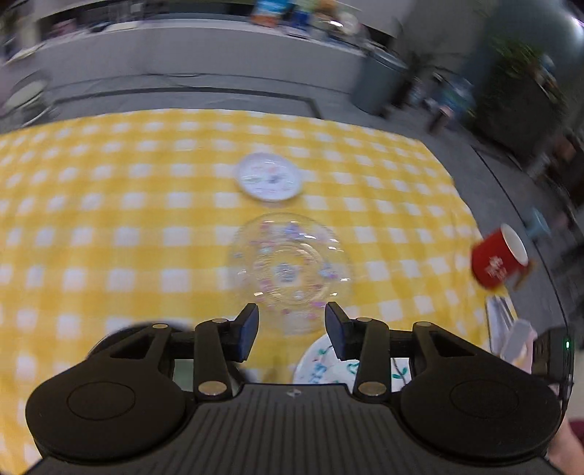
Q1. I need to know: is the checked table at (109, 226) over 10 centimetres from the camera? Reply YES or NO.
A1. YES

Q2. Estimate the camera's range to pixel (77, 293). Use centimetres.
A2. About 22 centimetres.

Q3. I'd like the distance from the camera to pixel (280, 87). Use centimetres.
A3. Estimated at 139 centimetres.

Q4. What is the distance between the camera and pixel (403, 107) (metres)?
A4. That's 1.74 metres.

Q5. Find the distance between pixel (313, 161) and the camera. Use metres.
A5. The camera is 0.43 metres from pixel (313, 161).

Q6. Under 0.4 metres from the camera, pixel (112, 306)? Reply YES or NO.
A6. YES

